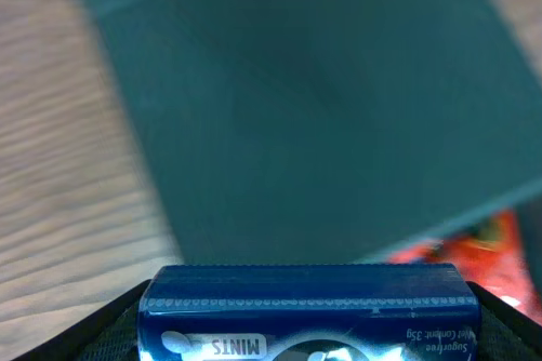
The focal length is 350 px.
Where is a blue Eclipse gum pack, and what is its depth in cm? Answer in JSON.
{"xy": [356, 316], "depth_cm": 7.1}
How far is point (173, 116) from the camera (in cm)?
18.0
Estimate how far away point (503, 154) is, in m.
0.164
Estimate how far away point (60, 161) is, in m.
0.216
